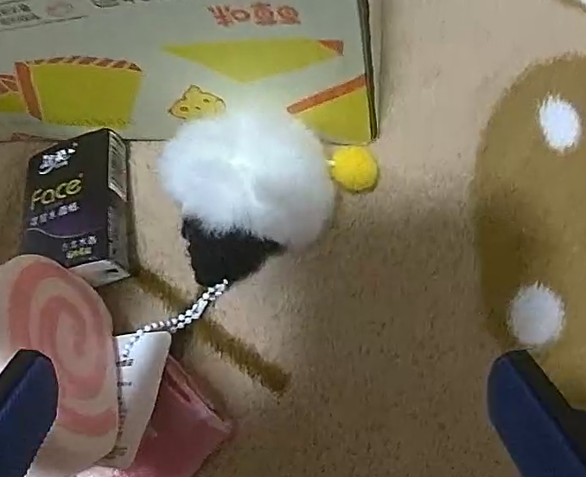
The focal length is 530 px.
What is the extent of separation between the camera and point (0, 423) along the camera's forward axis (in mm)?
80

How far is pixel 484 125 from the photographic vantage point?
0.20m

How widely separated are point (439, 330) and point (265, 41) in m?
0.11

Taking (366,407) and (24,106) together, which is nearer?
(366,407)

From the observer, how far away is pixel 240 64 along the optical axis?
159 millimetres

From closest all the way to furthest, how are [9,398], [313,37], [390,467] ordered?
[9,398] < [313,37] < [390,467]

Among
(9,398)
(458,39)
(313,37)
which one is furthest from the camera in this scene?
(458,39)

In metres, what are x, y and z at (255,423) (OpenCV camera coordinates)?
(-0.013, 0.064, 0.177)

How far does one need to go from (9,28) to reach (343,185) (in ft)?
0.43

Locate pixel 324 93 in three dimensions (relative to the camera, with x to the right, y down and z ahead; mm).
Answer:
(11, -48, 172)

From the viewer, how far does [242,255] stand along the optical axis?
0.18 m

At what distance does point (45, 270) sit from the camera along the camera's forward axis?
0.542 ft

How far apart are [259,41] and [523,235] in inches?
4.49

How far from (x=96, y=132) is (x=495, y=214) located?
0.533 ft

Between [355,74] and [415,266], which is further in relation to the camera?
[415,266]

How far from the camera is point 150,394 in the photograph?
0.16 meters

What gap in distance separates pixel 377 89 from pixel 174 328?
0.11 metres

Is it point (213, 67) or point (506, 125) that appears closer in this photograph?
point (213, 67)

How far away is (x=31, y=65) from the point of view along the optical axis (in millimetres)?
164

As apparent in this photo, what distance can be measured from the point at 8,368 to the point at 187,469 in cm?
9.2

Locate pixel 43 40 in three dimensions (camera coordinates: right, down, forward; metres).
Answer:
(-0.080, -0.063, 0.149)

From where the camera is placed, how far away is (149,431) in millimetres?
163

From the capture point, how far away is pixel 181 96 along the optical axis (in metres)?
0.18
